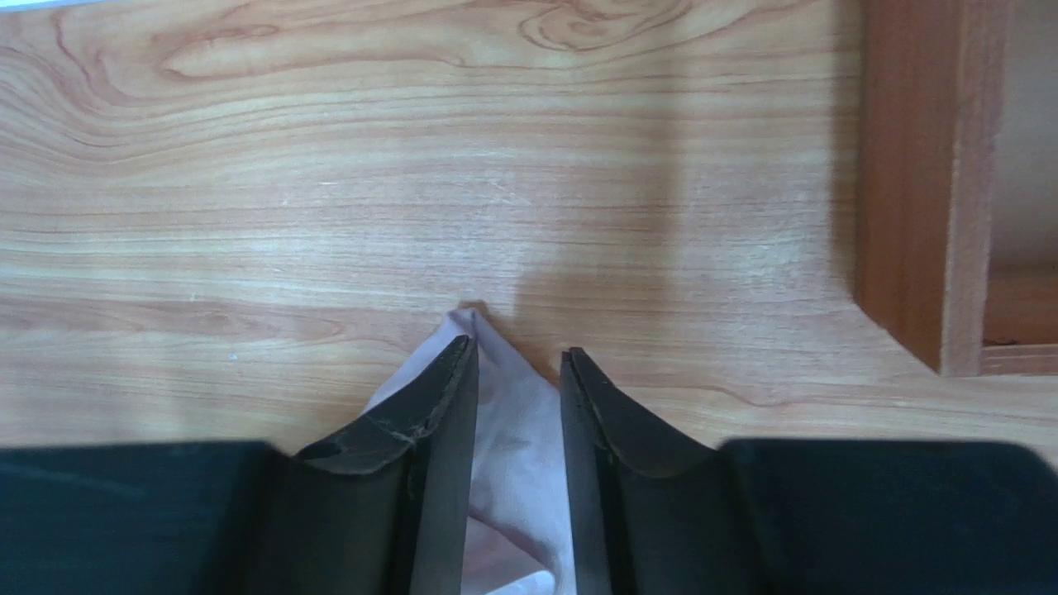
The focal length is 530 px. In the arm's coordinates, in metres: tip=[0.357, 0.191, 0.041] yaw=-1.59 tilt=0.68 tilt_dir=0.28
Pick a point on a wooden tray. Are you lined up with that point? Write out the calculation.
Wooden tray: pixel (956, 220)
Going straight down, the gripper lands at: (539, 330)
Offset right in the picture: about 0.088 m
Offset up in the picture: about 0.042 m
Picture right, in the arm's axes = (cos(yaw), sin(yaw)) = (cos(-1.59), sin(-1.59)) = (-0.019, -1.000)
Picture up, in the arm's axes = (-sin(yaw), cos(yaw)) = (1.000, -0.019)
Move = offset right * picture right + offset up * picture up = 0.088 * (-0.019, -1.000) + 0.042 * (1.000, -0.019) = (0.040, -0.089) m
Goal = tip + move = (0.357, 0.191) + (0.040, -0.089) = (0.397, 0.102) m
Length of the move = sqrt(0.040^2 + (-0.089)^2) = 0.098 m
Lined up (within 0.02 m)? 0.098 >= 0.02, so no
